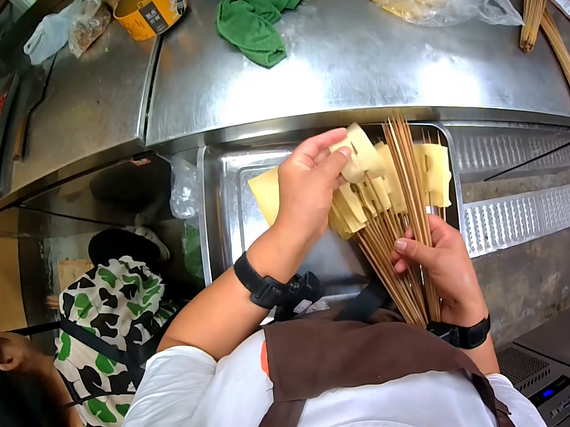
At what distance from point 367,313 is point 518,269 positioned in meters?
1.244

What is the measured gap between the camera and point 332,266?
1.289 feet

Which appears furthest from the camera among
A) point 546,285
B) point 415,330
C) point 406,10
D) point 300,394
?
point 546,285

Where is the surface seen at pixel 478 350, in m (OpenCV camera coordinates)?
(0.247, 0.183, 0.256)

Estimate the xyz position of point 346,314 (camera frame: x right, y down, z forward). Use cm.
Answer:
(7.1, 12.1, 30.4)

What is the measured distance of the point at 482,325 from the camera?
0.252m

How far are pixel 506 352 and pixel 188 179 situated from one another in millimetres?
1215

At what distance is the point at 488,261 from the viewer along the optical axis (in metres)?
0.975

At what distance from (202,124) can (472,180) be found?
120.4 centimetres

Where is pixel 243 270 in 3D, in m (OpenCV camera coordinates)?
(-0.044, 0.059, 0.278)

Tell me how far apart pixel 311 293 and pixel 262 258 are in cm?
7.9

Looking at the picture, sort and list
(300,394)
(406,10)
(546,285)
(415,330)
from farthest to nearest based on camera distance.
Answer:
(546,285) > (406,10) > (415,330) > (300,394)

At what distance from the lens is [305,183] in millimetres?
268

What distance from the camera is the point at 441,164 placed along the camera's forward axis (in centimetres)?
33.1

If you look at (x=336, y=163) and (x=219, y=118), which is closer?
(x=336, y=163)

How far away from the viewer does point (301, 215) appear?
265mm

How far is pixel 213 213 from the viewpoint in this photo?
383 millimetres

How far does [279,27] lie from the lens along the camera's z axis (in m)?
0.341

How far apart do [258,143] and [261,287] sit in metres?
0.257

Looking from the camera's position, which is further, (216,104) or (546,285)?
(546,285)

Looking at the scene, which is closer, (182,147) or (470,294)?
(470,294)

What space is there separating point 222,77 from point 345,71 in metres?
0.168

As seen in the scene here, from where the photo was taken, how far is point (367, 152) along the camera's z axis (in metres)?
0.296
